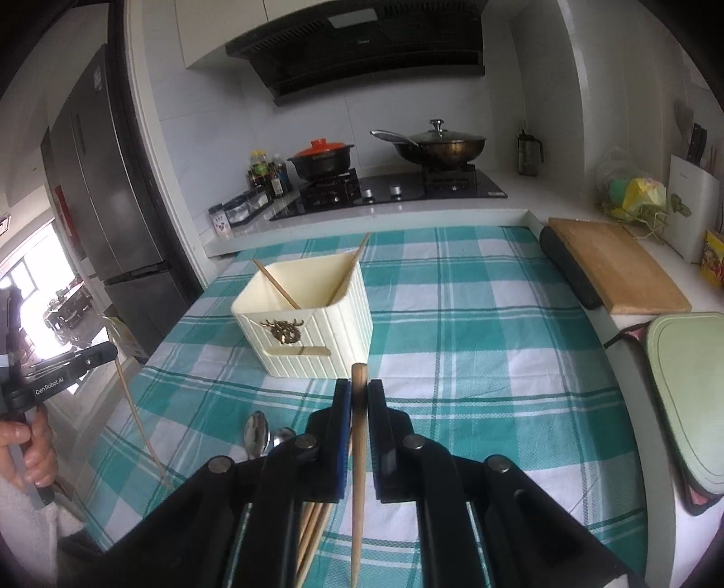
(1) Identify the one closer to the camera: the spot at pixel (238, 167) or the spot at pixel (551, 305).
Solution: spot at pixel (551, 305)
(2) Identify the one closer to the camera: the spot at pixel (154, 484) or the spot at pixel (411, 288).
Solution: spot at pixel (154, 484)
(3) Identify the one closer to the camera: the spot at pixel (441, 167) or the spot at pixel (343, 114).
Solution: spot at pixel (441, 167)
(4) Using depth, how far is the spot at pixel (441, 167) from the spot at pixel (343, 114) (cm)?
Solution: 57.1
